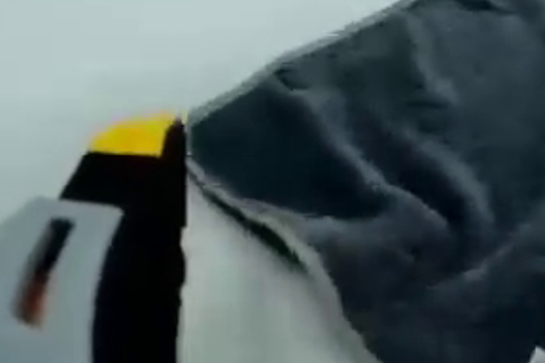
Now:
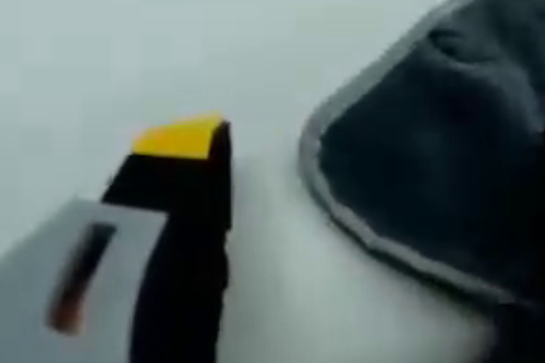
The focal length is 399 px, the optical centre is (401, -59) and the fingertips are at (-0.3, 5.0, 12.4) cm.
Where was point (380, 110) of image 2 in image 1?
[233, 115]
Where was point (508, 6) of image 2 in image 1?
[343, 54]
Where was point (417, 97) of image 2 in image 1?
[260, 111]
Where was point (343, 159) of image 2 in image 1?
[205, 143]
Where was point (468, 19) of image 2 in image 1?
[311, 61]
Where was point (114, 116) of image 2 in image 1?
[74, 118]
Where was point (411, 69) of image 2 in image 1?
[259, 92]
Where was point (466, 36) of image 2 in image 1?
[305, 73]
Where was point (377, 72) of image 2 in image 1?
[236, 92]
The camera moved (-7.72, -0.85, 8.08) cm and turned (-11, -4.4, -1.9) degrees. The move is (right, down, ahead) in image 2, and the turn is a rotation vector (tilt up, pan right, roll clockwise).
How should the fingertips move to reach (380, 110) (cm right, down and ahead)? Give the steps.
Match in image 1: (233, 115)
Lens distortion: too large to triangulate
Depth: about 14.9 cm
Right of the camera: about -0.8 cm
Down from the camera: about 6.7 cm
Offset = (right, down, depth) - fingertips = (-0.8, 6.7, 14.9) - (-0.3, 5.0, 12.4) = (-0.5, 1.7, 2.5) cm
Would the fingertips close on that exact spot? no
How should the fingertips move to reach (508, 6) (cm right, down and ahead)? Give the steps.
Match in image 1: (343, 54)
Lens distortion: small
Without the rotation = (343, 54) rotated by (11, 4.4, 1.9) degrees = (373, -27)
Shift in x = 373 - 508 = -135 px
Pixels from centre = 373 - 401 = -28 px
Depth = (focal length * move right - pixels from centre * move ahead) / shift = (399 * (-7.72) - (-28) * 8.08) / (-135) = (-3080.28 - (-226.24)) / (-135) = -2854.04 / (-135) = 21.1 cm
Right of the camera: about 5.9 cm
Down from the camera: about 3.6 cm
Offset = (right, down, depth) - fingertips = (5.9, 3.6, 21.1) - (-0.3, 5.0, 12.4) = (6.2, -1.4, 8.7) cm
Would the fingertips close on that exact spot? no
